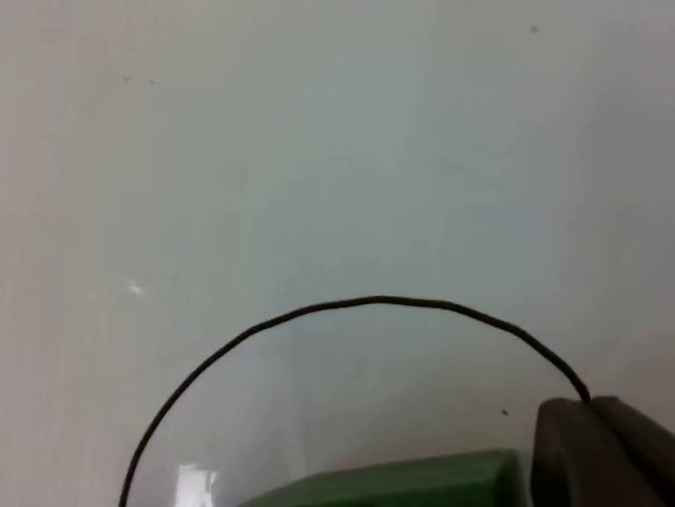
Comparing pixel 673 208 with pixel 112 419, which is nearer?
pixel 673 208

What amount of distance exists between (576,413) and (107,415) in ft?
0.402

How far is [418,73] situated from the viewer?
0.530 ft

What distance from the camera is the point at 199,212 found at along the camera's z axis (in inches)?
6.91

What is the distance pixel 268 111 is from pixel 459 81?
0.167 feet

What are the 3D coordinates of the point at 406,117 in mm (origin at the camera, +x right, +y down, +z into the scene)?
(18, -39, 161)

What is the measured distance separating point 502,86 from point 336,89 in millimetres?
42

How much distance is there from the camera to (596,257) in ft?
0.467

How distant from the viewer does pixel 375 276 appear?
15.7 cm

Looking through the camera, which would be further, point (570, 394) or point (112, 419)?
point (112, 419)

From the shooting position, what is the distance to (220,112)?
0.585 ft

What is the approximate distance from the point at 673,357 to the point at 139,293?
0.132 m

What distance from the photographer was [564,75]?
15.0 cm

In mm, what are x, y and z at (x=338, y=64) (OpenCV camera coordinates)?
(0, -54, 169)

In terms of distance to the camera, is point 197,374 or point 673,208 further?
point 197,374

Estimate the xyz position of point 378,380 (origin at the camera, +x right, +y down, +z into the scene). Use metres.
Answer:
(0.010, 0.026, 0.153)

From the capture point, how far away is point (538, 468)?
4.68 inches

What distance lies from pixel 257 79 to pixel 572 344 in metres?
0.106

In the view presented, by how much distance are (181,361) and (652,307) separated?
114 mm

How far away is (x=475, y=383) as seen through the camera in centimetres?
14.6

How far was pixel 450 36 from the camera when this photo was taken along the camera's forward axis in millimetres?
160
